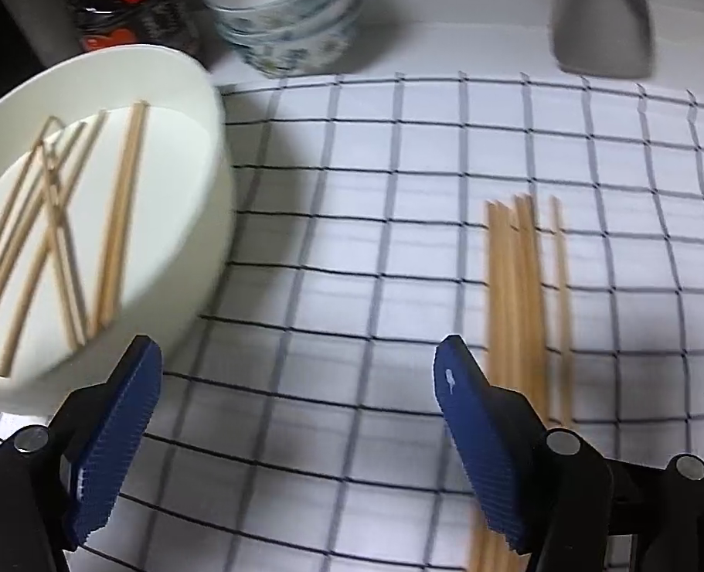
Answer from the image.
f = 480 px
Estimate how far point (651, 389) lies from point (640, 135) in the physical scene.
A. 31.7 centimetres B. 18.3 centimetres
B
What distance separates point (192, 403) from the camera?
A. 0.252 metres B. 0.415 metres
A
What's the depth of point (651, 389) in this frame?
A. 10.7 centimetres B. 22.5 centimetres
B
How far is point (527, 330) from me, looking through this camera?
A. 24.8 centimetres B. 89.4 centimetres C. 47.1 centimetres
A
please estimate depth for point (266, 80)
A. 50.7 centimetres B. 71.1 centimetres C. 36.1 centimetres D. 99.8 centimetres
C
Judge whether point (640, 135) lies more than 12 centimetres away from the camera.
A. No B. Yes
B
